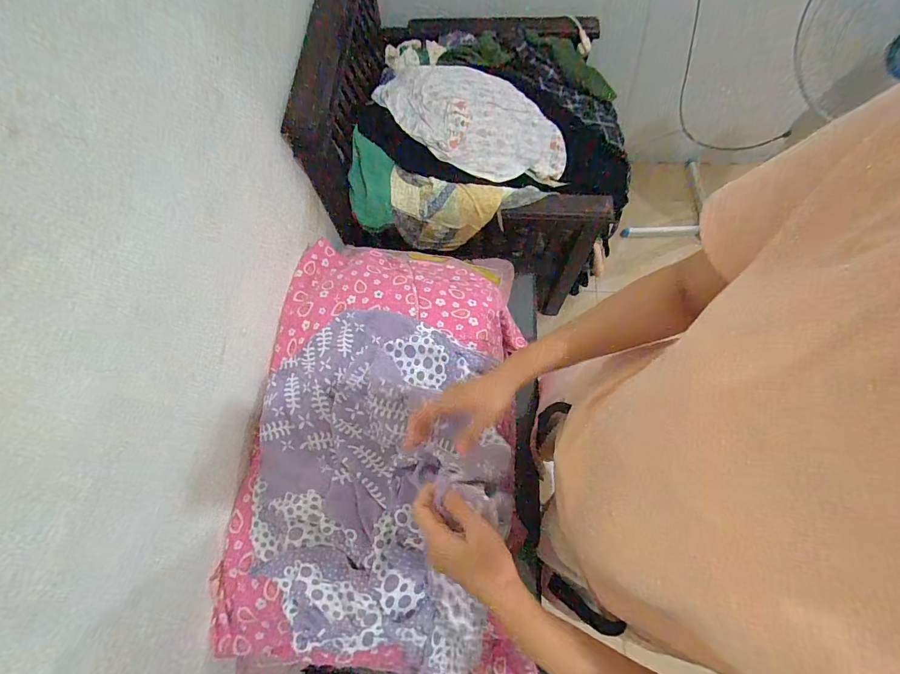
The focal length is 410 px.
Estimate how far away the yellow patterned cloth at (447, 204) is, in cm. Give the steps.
Opposite edges: (390, 188), (500, 208)
Physical span: about 26.5 cm
Span in pixels = sqrt((500 - 390)^2 + (208 - 188)^2) = 112 px
Distance from the camera = focal length * physical span / span in pixels = 410 * 26.5 / 112 = 97.0 cm
